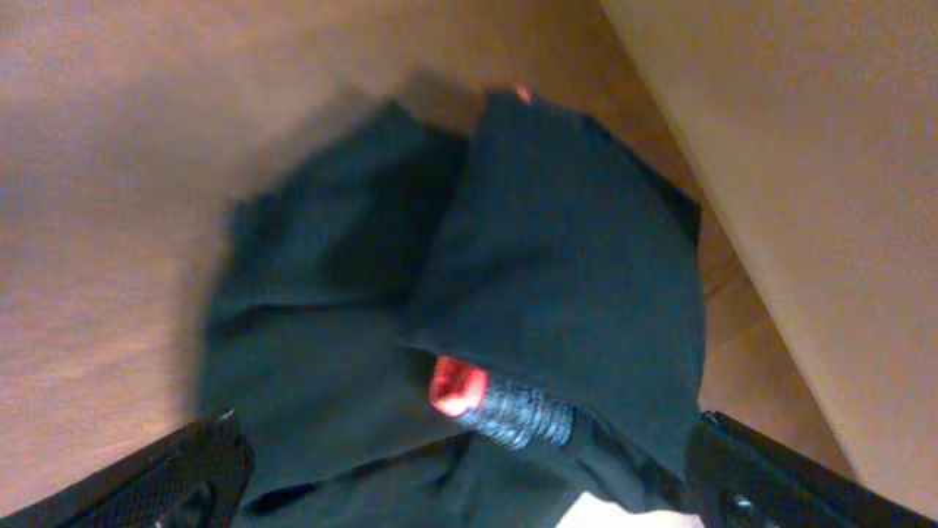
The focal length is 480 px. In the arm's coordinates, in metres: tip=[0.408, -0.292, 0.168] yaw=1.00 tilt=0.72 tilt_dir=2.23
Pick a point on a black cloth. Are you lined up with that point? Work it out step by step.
Black cloth: at (490, 250)
Spot straight below the gripper: (389, 405)
Offset right in the picture ≈ 0.034 m
Offset up in the picture ≈ 0.062 m
Picture right, in the arm's axes = (cos(yaw), sin(yaw)) = (cos(1.00), sin(1.00)) = (0.540, 0.841)
Picture up, in the arm's axes = (-sin(yaw), cos(yaw)) = (-0.841, 0.540)
Move = offset right × picture right + offset up × picture up = 0.034 × (0.540, 0.841) + 0.062 × (-0.841, 0.540) = (-0.034, 0.062) m
New position = tip + move = (0.408, -0.292) + (-0.034, 0.062) = (0.374, -0.230) m
Distance to move = √((-0.034)² + 0.062²) = 0.071 m
Lined up (within 0.02 m)? 0.071 ≥ 0.02, so no
